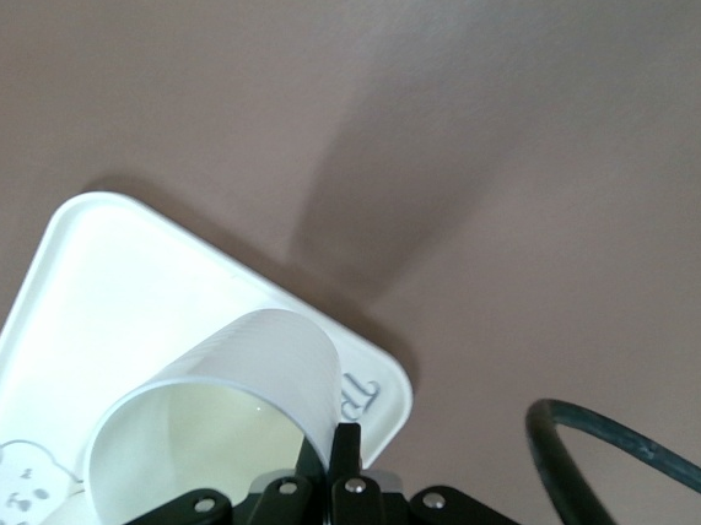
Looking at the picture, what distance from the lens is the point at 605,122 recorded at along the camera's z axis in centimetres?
23.3

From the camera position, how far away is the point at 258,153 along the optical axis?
24.8cm

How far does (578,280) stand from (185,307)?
22.0cm

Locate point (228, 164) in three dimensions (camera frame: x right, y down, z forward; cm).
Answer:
(-6.3, -5.1, 25.1)

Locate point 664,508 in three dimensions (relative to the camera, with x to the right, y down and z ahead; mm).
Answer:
(203, 159, 295)

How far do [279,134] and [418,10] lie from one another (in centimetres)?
8.9

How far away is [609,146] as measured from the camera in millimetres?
236

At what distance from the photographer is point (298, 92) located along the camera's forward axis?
23.9 cm

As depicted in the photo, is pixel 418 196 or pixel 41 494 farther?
pixel 41 494

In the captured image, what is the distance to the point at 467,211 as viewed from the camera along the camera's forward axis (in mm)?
250

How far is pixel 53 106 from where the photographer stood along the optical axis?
248 mm

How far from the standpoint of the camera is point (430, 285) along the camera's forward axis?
26.3 cm

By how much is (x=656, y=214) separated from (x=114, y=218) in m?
0.287

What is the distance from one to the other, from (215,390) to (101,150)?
14.6 cm

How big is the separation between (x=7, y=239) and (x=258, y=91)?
166mm

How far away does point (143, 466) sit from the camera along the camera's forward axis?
5.98 inches

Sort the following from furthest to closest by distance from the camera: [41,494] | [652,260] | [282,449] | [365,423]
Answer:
[41,494] → [365,423] → [652,260] → [282,449]

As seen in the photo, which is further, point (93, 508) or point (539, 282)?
point (539, 282)

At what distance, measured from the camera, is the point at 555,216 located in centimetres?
24.8

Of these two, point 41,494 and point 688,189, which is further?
point 41,494

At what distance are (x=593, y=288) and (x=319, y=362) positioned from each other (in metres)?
0.166

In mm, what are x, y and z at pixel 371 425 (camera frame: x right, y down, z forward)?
(13, 99, 286)

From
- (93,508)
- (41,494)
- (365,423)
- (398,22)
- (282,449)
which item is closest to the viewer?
(93,508)
